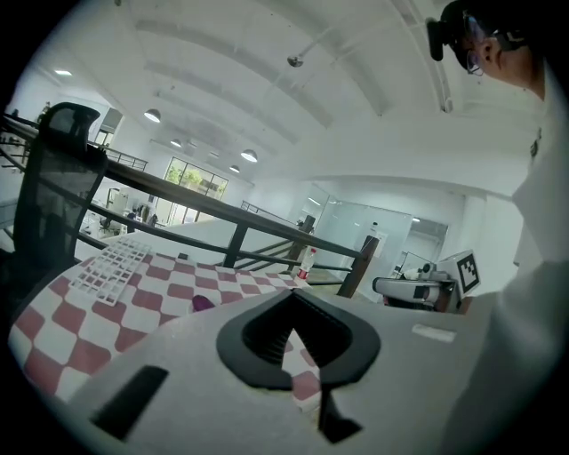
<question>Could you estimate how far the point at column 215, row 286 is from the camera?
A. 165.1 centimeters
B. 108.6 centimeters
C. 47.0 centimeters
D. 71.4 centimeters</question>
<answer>C</answer>
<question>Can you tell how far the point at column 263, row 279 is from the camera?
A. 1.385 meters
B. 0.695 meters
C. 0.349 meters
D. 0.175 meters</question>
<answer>B</answer>
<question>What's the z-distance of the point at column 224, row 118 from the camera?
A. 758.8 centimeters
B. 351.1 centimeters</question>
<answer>B</answer>
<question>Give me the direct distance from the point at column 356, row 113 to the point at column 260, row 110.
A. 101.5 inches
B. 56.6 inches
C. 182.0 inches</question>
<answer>A</answer>
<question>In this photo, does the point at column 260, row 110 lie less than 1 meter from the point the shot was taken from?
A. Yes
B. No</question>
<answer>B</answer>
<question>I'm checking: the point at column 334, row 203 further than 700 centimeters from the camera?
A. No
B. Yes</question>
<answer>A</answer>
